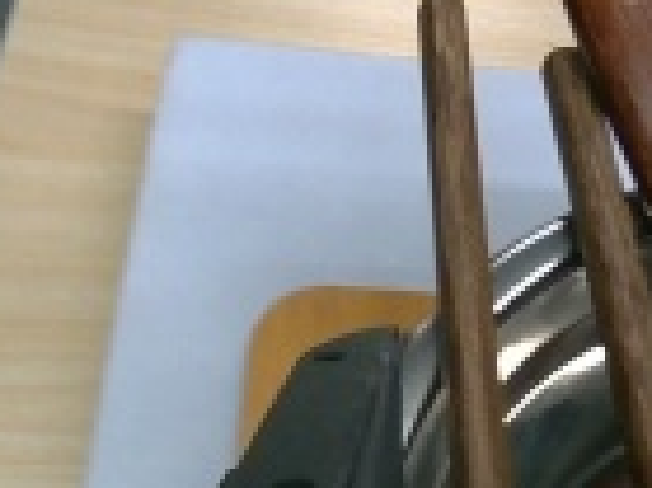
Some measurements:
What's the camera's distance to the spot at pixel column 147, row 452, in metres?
~0.17 metres.

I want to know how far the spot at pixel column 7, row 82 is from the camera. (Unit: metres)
~0.25 metres.

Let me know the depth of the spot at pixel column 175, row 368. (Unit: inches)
~7 inches.

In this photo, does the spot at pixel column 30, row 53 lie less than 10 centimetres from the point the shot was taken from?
No.

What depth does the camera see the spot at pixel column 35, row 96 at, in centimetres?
~24 centimetres.

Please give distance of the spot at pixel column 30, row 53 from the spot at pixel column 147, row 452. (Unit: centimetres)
~12 centimetres.

